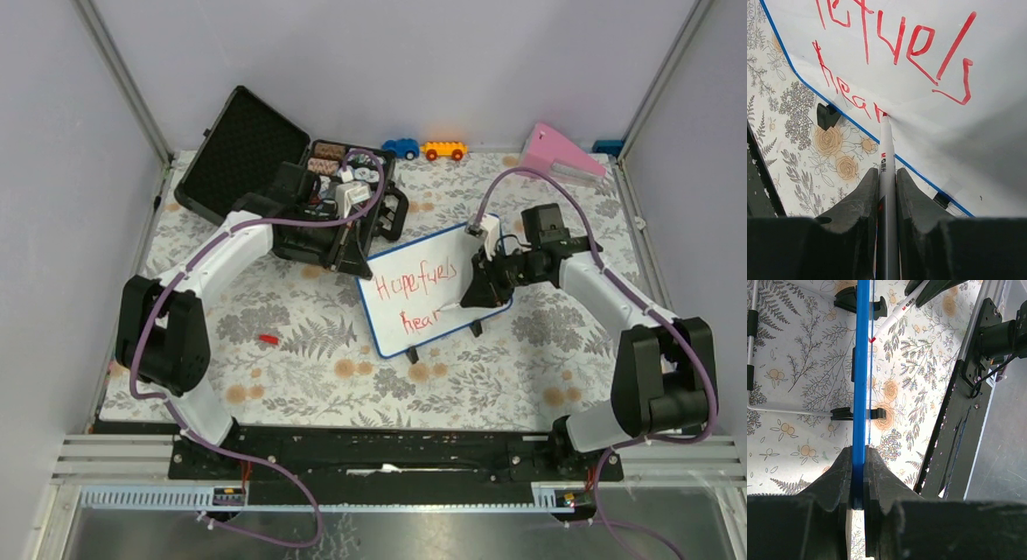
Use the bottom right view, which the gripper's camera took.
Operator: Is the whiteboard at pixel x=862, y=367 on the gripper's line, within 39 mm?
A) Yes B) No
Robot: B)
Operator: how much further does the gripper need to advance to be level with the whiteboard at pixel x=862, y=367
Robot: 10 mm
